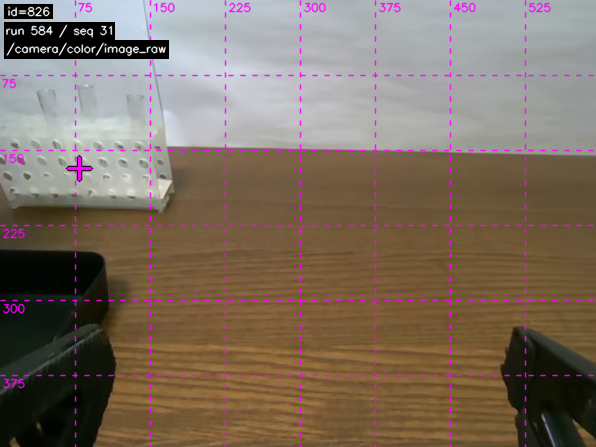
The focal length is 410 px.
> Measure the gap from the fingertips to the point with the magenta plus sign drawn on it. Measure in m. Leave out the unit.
0.432
